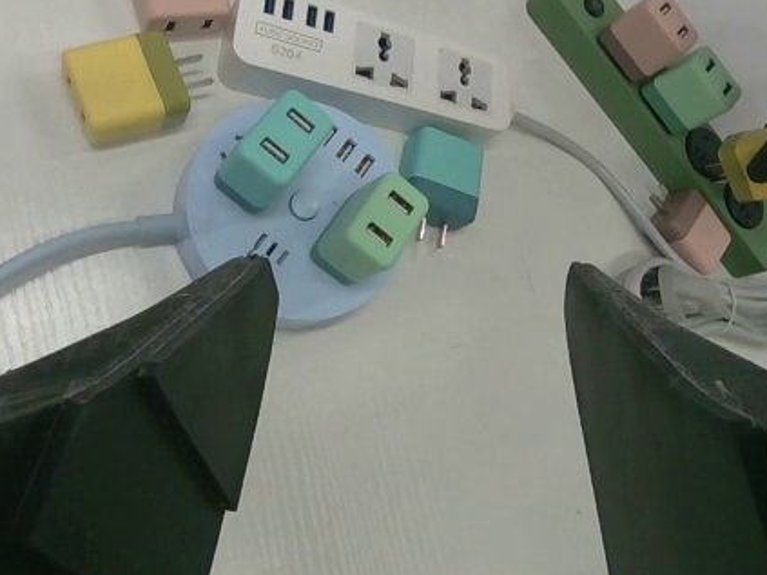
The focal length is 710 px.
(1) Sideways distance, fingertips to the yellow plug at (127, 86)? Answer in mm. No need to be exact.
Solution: 134 mm to the left
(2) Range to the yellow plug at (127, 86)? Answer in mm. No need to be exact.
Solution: 309 mm
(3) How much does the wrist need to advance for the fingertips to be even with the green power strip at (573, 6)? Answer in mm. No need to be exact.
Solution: 300 mm
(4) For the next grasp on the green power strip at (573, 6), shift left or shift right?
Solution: right
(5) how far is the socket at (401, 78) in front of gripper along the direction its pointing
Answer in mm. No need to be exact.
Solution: 201 mm
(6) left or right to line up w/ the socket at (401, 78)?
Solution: left
